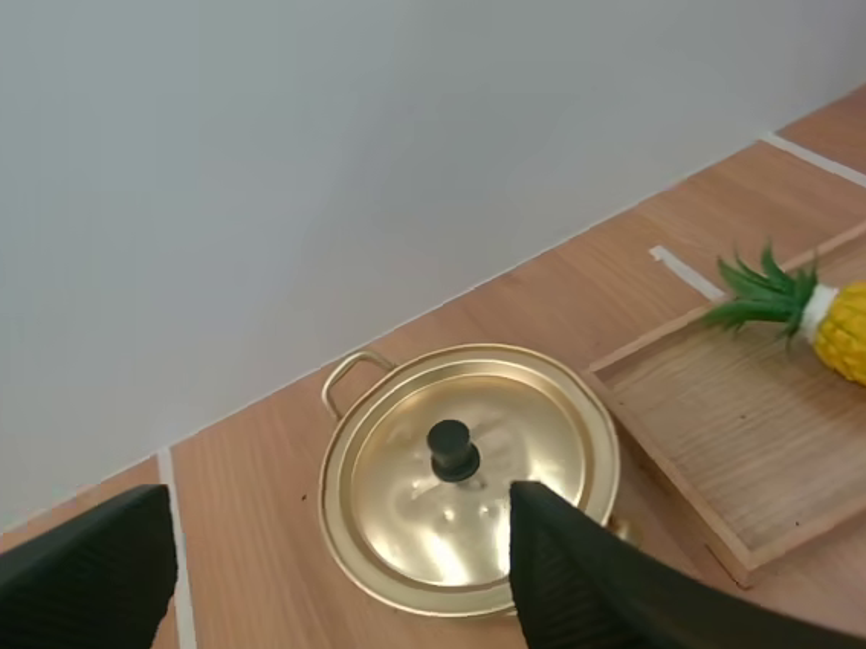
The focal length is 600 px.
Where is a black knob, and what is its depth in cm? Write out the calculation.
Pixel: (452, 448)
Opposite edges: (447, 421), (459, 481)
Apparent span = √((459 - 447)² + (481 - 421)²) = 61 px
True span ≈ 3.3 cm
Distance = focal length · true span / apparent span = 600 · 3.3 / 61 = 32.5 cm
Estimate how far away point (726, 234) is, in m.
0.476
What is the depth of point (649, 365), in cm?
40.9
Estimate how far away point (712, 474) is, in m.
0.348
